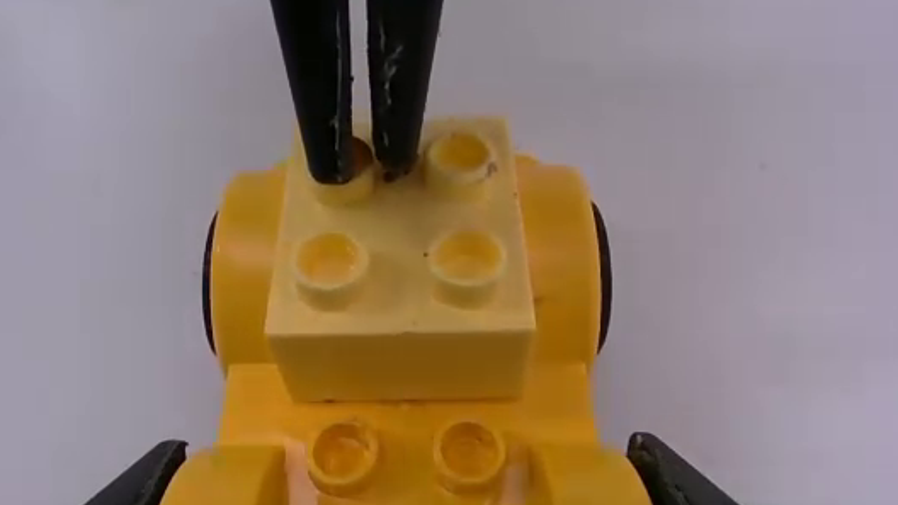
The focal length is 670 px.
[request] How far away does the pale block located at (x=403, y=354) sit from the point where this was shot? In centimetres, please.
[reply] 8 cm
